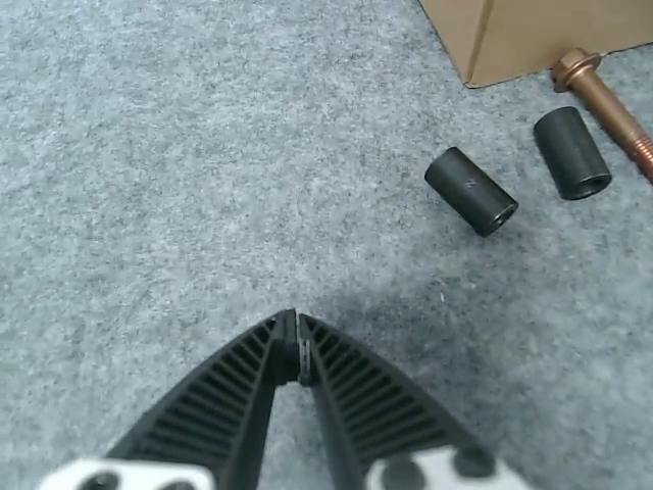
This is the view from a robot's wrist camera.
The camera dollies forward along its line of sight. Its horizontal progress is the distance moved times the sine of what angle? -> Around 25 degrees.
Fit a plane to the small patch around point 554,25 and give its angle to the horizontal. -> Around 89 degrees.
